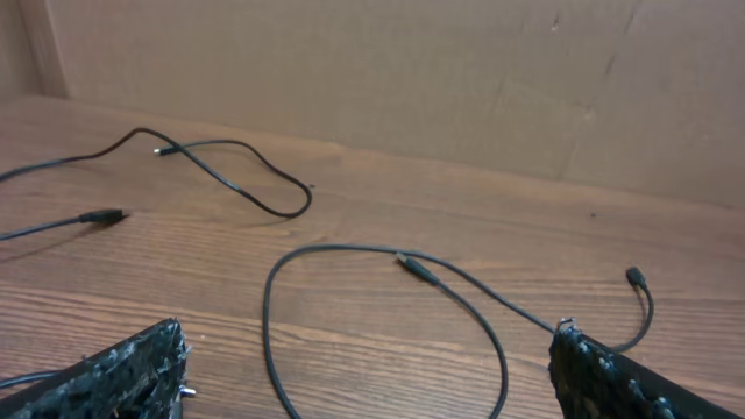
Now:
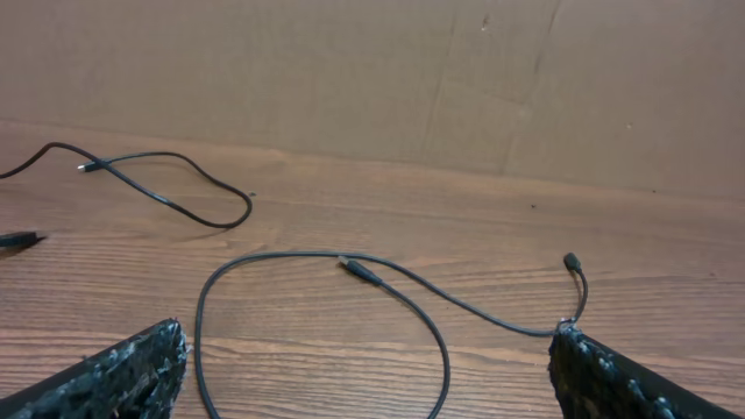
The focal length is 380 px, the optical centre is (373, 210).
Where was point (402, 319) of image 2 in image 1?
[459, 321]
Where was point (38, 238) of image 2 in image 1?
[123, 215]
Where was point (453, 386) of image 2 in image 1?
[511, 393]
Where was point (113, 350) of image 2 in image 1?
on the gripper
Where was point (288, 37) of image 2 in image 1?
[353, 33]
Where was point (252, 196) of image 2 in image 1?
[311, 187]
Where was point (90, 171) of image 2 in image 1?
[164, 155]
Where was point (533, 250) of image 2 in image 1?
[594, 261]
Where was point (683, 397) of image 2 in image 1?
on the gripper
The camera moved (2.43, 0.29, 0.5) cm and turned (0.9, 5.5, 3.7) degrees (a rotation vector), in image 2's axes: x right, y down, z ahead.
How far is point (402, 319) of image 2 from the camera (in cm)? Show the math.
Match in image 1: (459, 321)
Lens distortion: small
Without the rotation = (459, 321) rotated by (-0.9, -5.5, -3.7) degrees = (429, 321)
Shift in x = 429 - 402 = 27 px
Pixels from centre = 429 - 373 = 56 px
Depth = (focal length * move right - pixels from centre * move ahead) / shift = (380 * 2.43 - 56 * 0.5) / 27 = (923.4 - 28) / 27 = 895.4 / 27 = 33.2 cm
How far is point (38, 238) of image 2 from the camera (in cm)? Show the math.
Match in image 1: (123, 215)
Lens distortion: small
Without the rotation = (123, 215) rotated by (-0.9, -5.5, -3.7) degrees = (68, 240)
Shift in x = 68 - 38 = 30 px
Pixels from centre = 68 - 373 = -305 px
Depth = (focal length * move right - pixels from centre * move ahead) / shift = (380 * 2.43 - (-305) * 0.5) / 30 = (923.4 - (-152.5)) / 30 = 1075.9 / 30 = 35.9 cm
